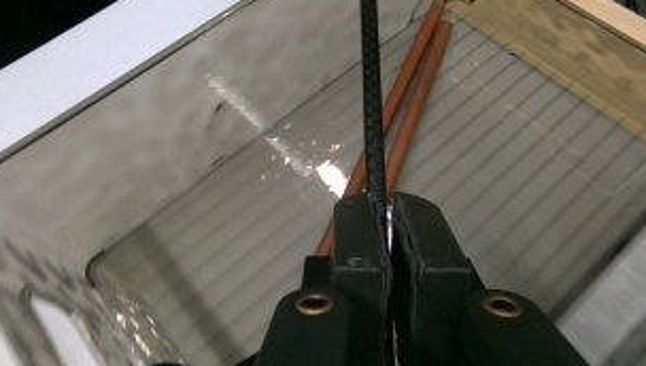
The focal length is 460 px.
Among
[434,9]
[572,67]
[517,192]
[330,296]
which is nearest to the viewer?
[330,296]

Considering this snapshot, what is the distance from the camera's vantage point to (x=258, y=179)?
0.752 feet

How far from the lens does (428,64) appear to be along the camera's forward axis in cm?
24.6

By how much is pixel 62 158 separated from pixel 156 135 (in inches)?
1.45

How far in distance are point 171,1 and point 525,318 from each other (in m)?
0.299

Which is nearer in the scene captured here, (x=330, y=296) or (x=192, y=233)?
(x=330, y=296)

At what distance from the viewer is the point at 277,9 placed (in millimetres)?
196

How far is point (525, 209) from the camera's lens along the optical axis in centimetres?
20.8

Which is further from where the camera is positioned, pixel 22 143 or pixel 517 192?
pixel 517 192

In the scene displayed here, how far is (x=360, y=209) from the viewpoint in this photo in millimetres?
92

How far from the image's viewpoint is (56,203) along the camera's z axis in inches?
7.23

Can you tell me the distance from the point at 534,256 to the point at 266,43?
0.489ft

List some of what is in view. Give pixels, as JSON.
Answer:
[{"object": "thin black chopstick", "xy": [370, 69]}]

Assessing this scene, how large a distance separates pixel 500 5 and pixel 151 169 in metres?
0.202

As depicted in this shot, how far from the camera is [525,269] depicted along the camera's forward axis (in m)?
0.195

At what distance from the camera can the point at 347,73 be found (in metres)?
0.254

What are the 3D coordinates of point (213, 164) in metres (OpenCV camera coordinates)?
(-0.054, -0.009, 0.232)

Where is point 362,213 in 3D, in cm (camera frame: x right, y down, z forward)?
(0.8, 0.6, 9.0)
